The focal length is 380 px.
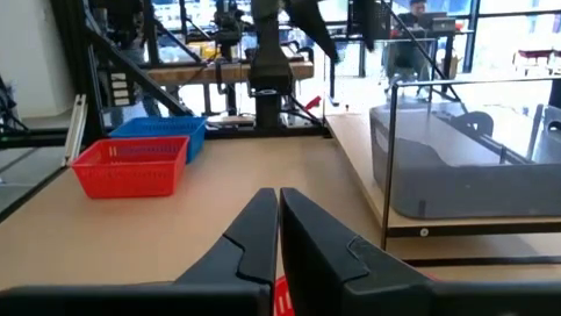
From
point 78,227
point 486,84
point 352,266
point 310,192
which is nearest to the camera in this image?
point 352,266

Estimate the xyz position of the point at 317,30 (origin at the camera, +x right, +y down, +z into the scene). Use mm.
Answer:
(38, -133, 400)

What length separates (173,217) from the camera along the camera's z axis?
1.545ft

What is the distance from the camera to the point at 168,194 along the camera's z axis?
1.737 feet

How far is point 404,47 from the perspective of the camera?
292.6cm

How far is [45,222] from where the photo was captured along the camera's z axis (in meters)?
0.464

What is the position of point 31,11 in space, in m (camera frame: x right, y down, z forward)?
(-2.029, -1.199, 2.907)

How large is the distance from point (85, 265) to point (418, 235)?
0.335 metres

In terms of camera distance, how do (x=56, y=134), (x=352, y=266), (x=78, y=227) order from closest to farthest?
(x=352, y=266) → (x=78, y=227) → (x=56, y=134)

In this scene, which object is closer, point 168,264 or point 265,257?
point 265,257

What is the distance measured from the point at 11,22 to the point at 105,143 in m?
3.172

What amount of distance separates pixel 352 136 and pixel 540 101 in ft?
0.966

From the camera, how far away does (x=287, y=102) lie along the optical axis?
2.550 ft

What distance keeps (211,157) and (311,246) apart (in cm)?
59.9

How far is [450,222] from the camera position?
0.366 m

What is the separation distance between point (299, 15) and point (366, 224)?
245 millimetres

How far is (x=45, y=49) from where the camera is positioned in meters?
3.025

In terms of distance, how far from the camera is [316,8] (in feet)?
1.269

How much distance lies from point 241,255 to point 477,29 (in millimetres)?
3771

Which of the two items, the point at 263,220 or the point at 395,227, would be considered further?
the point at 395,227

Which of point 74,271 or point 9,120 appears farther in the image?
point 9,120

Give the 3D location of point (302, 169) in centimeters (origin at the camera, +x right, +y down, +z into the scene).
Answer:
(3.3, 1.7, 60.2)

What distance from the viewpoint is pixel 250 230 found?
0.078 m
